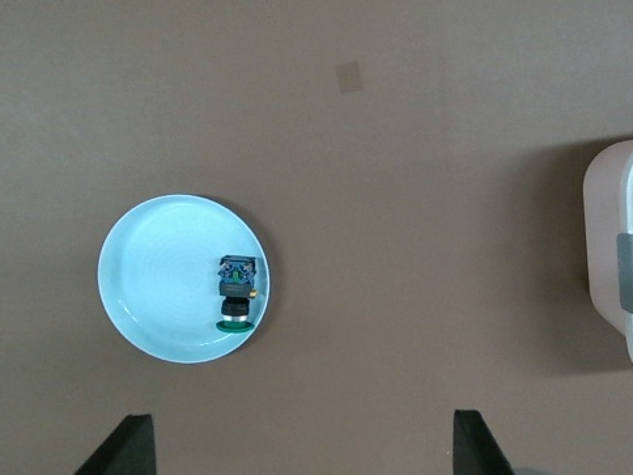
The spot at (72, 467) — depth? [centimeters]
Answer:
61.3cm.
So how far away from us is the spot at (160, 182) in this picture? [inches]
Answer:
21.6in.
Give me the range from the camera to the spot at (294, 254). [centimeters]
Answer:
55.2cm.
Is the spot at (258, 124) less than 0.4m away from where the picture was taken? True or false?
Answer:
False.
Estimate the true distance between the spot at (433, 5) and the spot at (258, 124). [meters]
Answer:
0.215m.
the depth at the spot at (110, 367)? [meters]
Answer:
0.588m.
